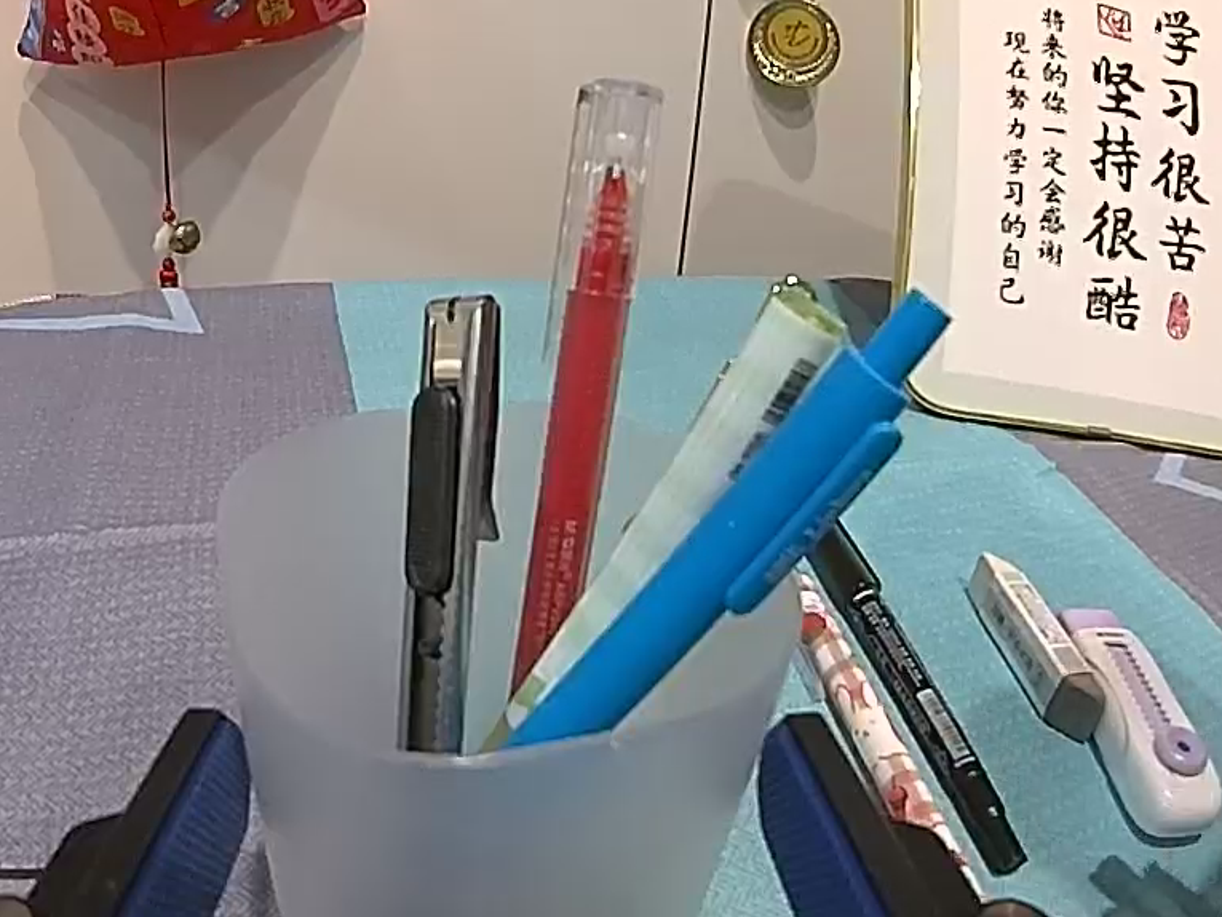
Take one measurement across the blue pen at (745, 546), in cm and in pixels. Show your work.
Real size ≈ 1.0 cm
Endpoints: (707, 513), (781, 577)
Size in pixels = √((781 − 707)² + (577 − 513)²) = 98 px
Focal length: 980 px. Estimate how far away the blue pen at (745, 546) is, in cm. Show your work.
Distance = focal length × real size / size in pixels = 980 × 1.0 / 98 = 10.0 cm
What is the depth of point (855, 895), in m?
0.082
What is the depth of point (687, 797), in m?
0.100
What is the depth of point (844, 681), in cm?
22.4
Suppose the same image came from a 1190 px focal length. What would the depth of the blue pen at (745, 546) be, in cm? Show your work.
Distance = focal length × real size / size in pixels = 1190 × 1.0 / 98 = 12.1 cm
